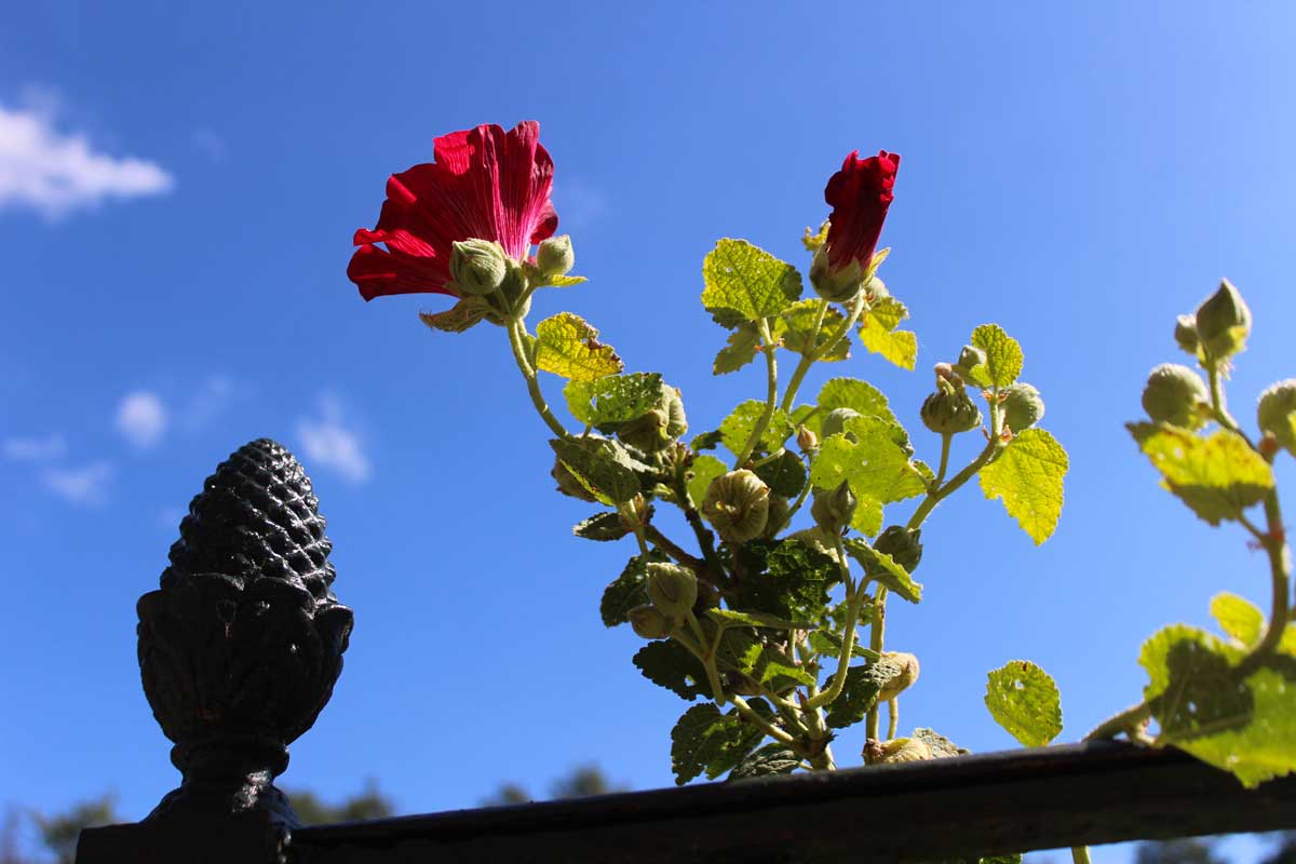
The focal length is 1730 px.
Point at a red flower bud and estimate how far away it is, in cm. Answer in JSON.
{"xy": [860, 207], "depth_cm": 72.7}
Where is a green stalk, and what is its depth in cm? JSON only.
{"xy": [531, 378], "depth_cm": 72.8}
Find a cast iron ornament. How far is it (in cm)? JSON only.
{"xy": [241, 636], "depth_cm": 64.3}
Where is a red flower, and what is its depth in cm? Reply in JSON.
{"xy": [458, 208], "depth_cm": 75.6}
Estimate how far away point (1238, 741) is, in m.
0.500
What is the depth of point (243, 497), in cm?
67.3
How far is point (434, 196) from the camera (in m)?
0.752
